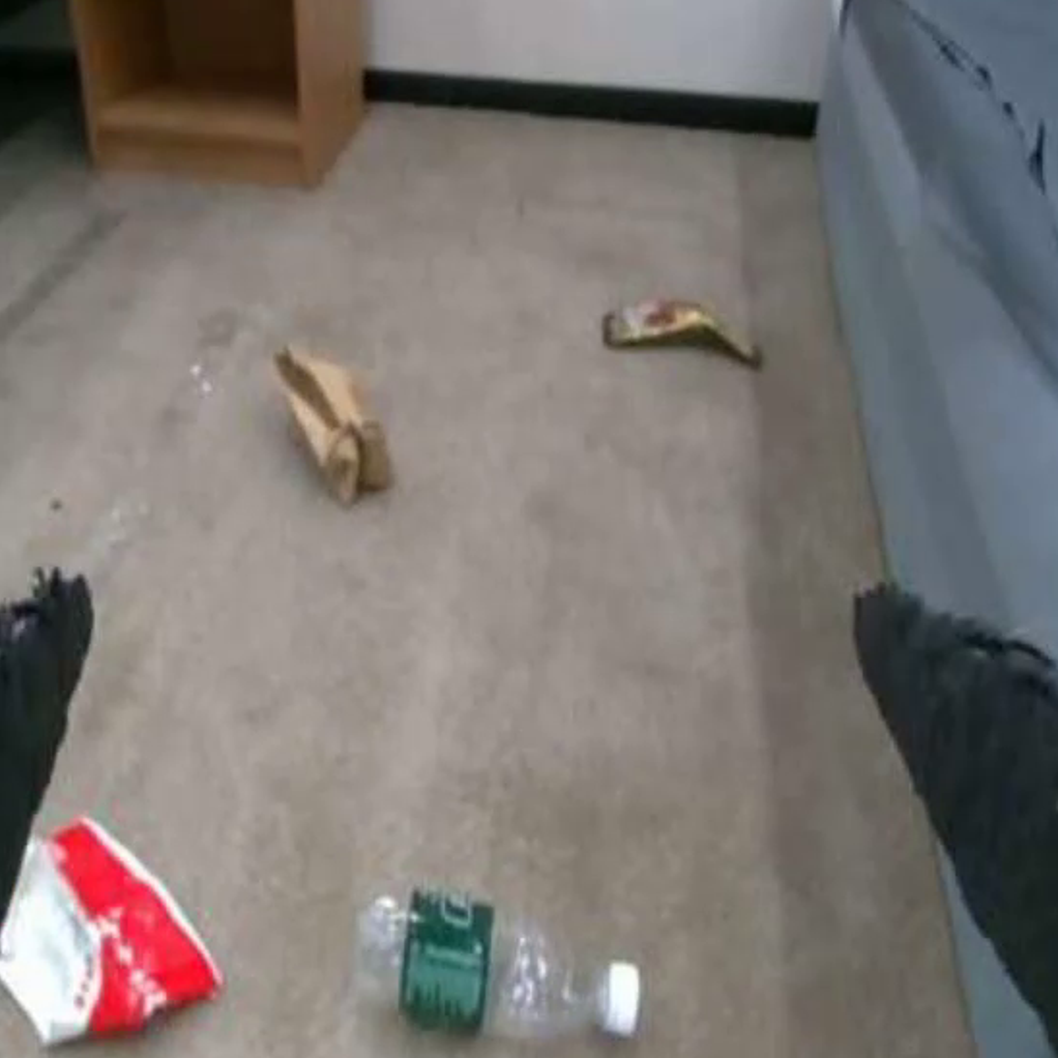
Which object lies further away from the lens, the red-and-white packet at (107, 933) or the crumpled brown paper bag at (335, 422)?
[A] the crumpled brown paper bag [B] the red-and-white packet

A

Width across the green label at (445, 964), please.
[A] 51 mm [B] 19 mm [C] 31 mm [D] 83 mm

A

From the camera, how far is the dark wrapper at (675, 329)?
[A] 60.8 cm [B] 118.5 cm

B

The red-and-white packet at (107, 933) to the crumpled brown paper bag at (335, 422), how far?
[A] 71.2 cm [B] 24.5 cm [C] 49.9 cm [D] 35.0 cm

C

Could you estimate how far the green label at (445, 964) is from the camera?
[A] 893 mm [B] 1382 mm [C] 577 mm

C

